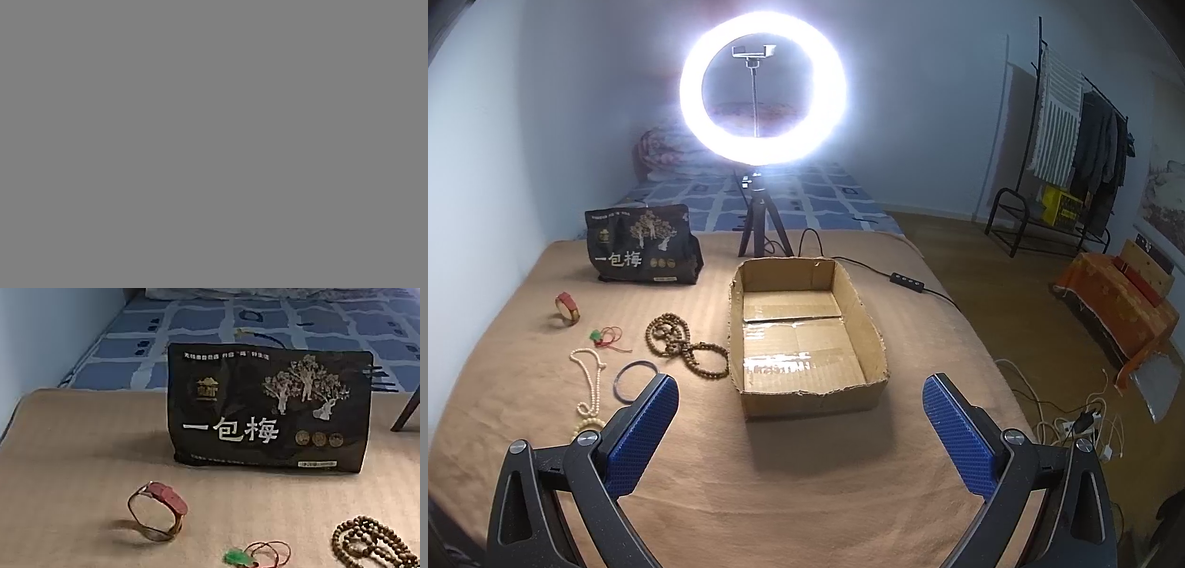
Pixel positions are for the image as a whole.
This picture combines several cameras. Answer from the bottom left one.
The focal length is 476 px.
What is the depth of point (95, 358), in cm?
91.6
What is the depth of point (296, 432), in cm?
54.8
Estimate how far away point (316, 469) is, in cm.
57.1
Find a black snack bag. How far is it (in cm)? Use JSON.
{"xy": [271, 420], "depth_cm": 54.9}
